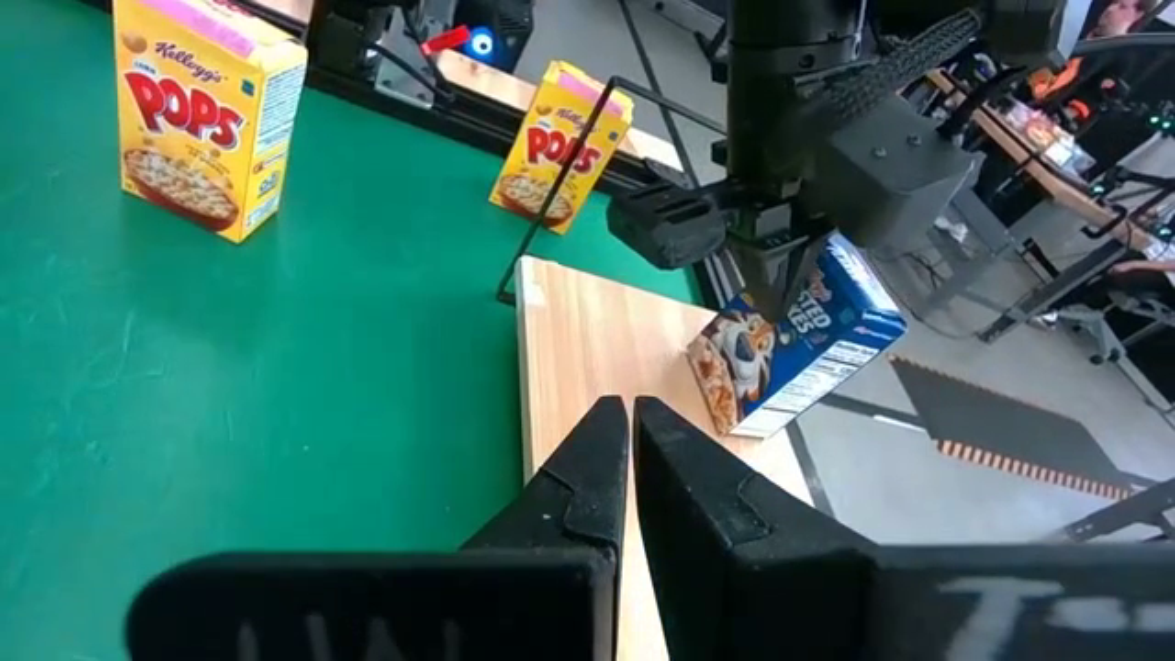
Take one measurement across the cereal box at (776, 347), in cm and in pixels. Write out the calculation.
True size: about 13.1 cm
Edges: (704, 399), (874, 278)
Size in pixels = sqrt((874 - 704)^2 + (399 - 278)^2) = 209 px
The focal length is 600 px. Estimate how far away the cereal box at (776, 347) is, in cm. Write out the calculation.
Distance from the camera = focal length * true size / size in pixels = 600 * 13.1 / 209 = 37.6 cm
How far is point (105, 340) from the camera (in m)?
0.289
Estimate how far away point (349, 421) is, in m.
0.322
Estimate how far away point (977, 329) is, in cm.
323.2
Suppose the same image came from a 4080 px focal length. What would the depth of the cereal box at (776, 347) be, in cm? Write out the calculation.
Distance from the camera = focal length * true size / size in pixels = 4080 * 13.1 / 209 = 255.7 cm
